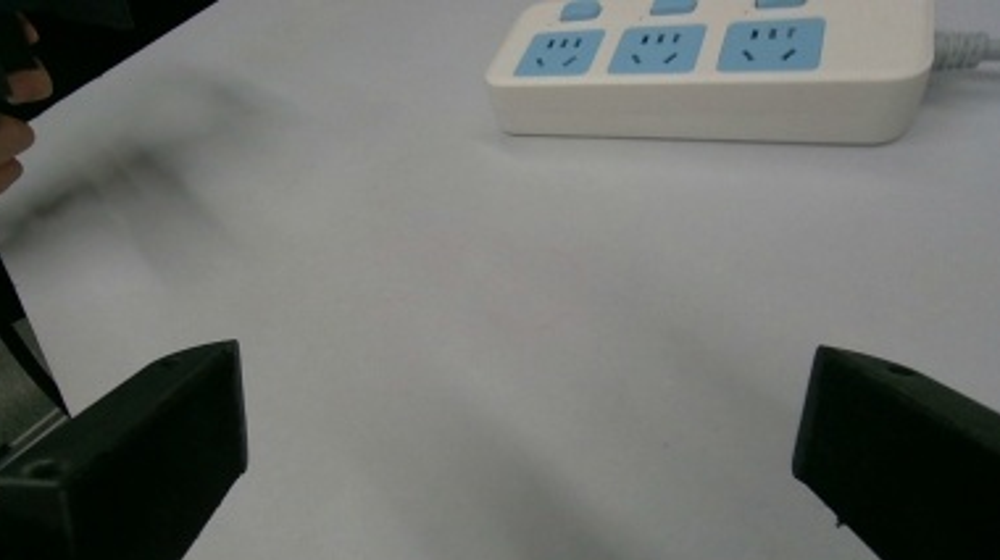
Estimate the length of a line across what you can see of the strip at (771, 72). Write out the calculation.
Real size ≈ 16.3 cm
Opposite edges: (488, 72), (930, 72)
Size in pixels = 930 − 488 = 442 px
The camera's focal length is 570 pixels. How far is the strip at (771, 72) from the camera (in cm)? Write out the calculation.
Distance = focal length × real size ÷ size in pixels = 570 × 16.3 ÷ 442 = 21.0 cm
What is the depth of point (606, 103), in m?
0.240
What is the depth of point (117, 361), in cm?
27.2
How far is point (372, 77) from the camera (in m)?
0.350
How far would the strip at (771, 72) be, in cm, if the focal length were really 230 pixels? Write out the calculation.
Distance = focal length × real size ÷ size in pixels = 230 × 16.3 ÷ 442 = 8.5 cm
